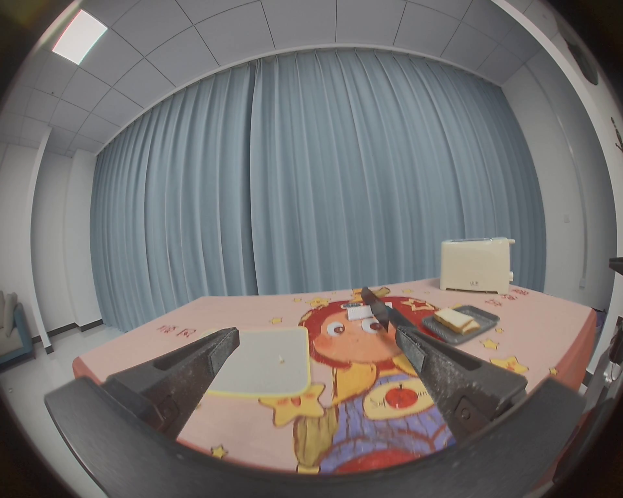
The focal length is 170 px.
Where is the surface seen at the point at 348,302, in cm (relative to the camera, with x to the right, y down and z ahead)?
(11.7, 16.4, 51.0)

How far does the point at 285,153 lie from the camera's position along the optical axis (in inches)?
43.74

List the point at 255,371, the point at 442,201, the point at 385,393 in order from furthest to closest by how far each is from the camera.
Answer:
the point at 442,201 → the point at 255,371 → the point at 385,393

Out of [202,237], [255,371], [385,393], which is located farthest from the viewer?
[202,237]

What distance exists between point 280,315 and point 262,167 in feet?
3.48

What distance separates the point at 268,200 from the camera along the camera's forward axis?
1154 millimetres

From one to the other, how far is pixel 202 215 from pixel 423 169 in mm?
1719

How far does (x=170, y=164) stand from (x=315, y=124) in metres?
1.35

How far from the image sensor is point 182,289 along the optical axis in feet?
4.05

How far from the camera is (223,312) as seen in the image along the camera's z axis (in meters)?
0.50

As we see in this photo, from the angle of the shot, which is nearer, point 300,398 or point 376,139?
point 300,398

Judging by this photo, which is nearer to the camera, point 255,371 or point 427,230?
point 255,371

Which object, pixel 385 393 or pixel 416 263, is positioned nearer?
pixel 385 393

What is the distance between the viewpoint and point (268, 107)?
1.12 m

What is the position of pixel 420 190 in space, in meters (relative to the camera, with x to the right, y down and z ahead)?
(0.781, -0.423, 1.048)

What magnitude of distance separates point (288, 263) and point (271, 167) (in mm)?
702

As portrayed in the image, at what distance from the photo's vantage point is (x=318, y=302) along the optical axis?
1.741 feet

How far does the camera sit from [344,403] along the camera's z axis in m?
0.16

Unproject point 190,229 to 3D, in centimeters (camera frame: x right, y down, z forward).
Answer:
(-99.4, -16.3, 121.1)

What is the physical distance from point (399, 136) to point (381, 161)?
28.7cm

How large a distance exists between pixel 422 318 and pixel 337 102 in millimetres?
1521

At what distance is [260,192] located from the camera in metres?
1.13

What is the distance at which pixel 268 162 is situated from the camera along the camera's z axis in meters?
1.14
